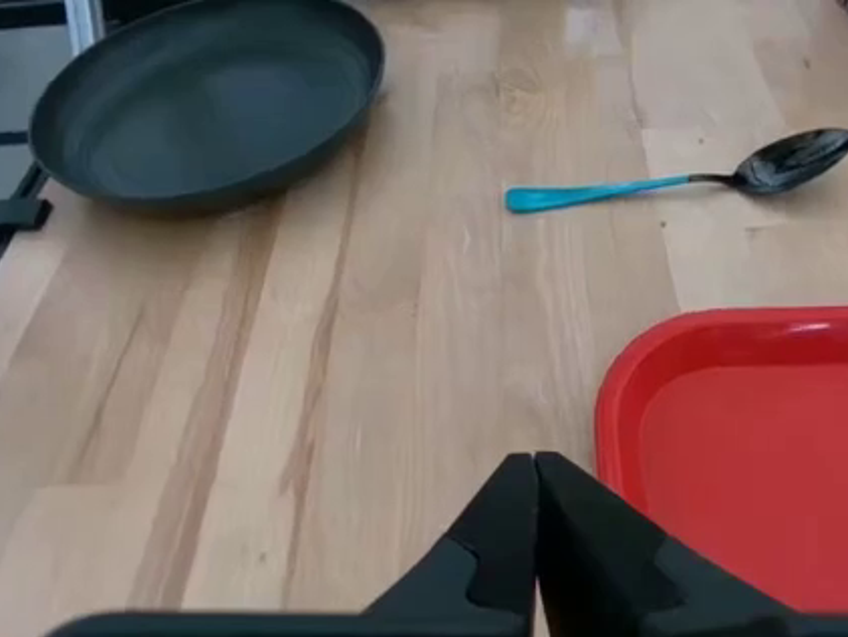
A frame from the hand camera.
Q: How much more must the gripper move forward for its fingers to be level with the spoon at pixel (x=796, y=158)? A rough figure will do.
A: Still 30 cm.
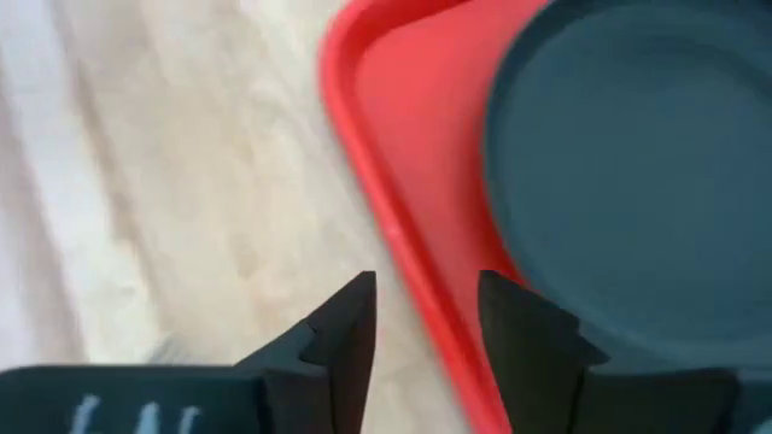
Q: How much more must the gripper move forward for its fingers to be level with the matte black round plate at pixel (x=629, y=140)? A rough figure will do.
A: Still 15 cm.
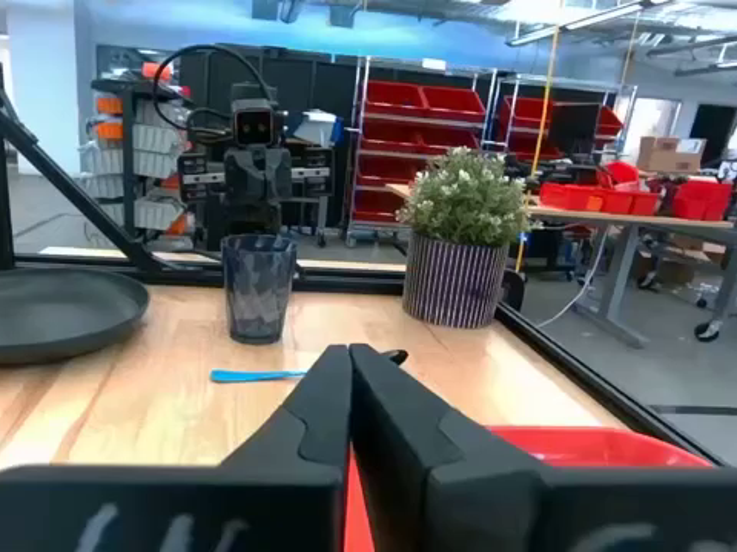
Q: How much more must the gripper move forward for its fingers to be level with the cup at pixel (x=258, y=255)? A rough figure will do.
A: Still 41 cm.
